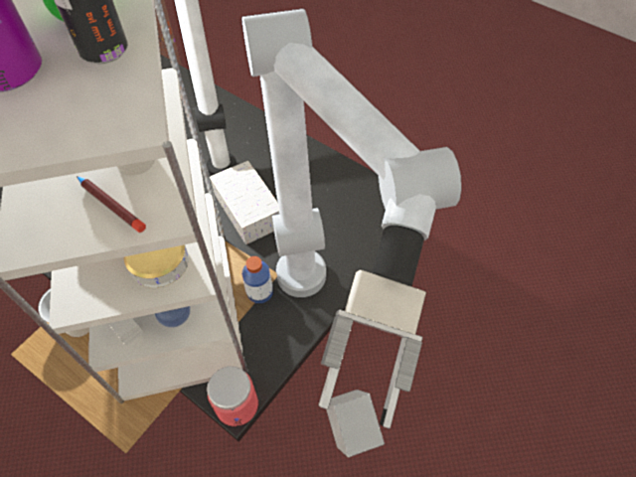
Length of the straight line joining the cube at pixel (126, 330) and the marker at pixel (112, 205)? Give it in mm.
Around 282 mm.
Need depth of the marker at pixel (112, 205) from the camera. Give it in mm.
Around 632 mm.
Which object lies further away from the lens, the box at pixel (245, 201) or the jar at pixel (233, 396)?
The box.
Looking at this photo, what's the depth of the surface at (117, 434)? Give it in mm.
Around 940 mm.
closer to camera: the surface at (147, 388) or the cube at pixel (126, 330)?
The cube at pixel (126, 330).
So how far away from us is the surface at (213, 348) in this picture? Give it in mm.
Around 1011 mm.
